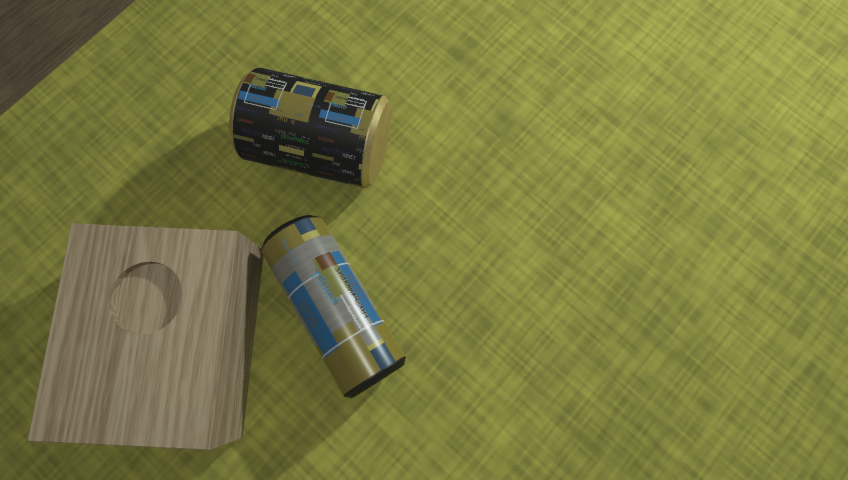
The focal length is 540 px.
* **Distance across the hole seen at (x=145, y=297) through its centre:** 5cm
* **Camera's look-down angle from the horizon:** 77 deg
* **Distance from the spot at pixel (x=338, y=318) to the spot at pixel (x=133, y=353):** 14cm
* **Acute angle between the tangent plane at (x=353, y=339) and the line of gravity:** 86 deg
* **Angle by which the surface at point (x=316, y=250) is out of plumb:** 64 deg
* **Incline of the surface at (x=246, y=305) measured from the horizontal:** 90 deg
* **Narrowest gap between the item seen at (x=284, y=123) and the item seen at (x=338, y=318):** 3cm
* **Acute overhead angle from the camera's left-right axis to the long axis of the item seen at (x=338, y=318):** 58 deg
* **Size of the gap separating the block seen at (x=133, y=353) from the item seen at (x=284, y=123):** 6cm
